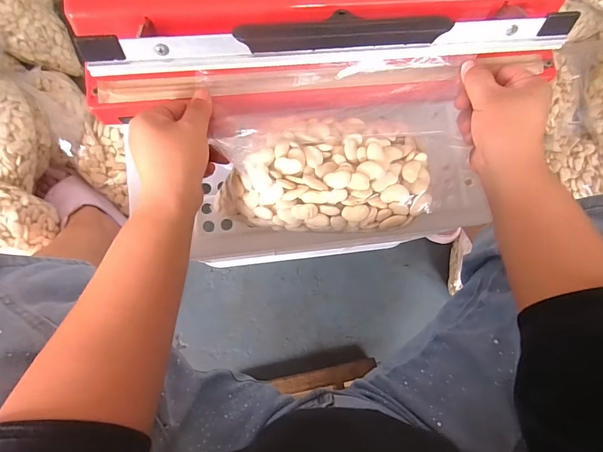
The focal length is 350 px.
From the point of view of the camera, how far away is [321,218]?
0.296m

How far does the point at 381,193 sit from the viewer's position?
296 millimetres

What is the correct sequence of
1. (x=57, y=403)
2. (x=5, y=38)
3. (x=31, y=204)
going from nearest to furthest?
(x=57, y=403) < (x=31, y=204) < (x=5, y=38)

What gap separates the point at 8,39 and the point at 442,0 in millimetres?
692

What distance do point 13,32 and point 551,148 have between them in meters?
0.962

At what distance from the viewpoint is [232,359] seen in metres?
0.638

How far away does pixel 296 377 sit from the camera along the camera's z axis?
61.8 centimetres

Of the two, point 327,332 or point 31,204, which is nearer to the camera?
point 31,204

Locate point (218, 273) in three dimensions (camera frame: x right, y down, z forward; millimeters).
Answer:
(-155, 89, 653)

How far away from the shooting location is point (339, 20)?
27.6 centimetres

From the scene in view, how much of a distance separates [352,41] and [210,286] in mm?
501

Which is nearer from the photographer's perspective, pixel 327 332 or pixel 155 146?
pixel 155 146

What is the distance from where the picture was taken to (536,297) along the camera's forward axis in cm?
27.2

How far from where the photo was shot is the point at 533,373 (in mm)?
271

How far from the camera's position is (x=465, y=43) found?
303 millimetres

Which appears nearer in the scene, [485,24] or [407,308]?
[485,24]

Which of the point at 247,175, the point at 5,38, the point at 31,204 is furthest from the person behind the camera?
the point at 5,38

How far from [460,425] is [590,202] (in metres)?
0.261

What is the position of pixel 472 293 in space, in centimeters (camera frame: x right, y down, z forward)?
(20.2, 8.1, 41.7)

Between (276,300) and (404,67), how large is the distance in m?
0.467

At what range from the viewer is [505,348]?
33.4cm

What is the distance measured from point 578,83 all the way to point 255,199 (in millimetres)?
671

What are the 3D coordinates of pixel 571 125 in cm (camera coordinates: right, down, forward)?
(48.6, -18.1, 63.3)
